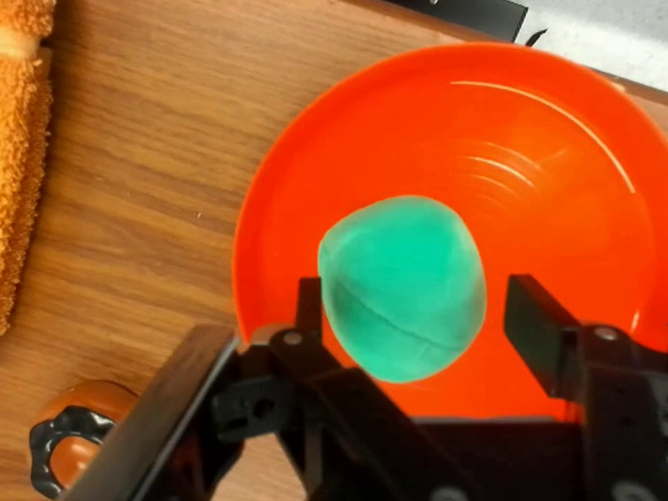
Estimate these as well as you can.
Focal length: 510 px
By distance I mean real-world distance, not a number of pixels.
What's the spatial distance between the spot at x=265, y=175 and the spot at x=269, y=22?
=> 6.6cm.
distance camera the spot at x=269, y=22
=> 21.6cm.
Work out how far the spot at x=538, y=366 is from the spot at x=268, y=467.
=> 16.5cm.
